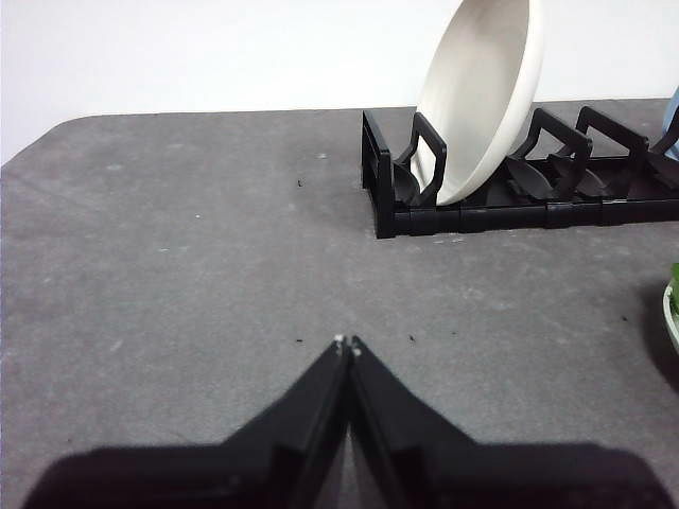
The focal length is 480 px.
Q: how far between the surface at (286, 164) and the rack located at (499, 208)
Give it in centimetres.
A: 25.4 cm
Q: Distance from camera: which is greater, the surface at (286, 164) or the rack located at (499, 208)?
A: the surface at (286, 164)
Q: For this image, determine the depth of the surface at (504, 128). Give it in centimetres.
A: 34.0 cm
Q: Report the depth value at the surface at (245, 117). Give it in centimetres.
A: 71.4 cm
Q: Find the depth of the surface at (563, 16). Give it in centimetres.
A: 72.5 cm
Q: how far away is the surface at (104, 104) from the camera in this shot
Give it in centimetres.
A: 73.3 cm
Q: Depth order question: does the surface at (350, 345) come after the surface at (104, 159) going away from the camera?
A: no
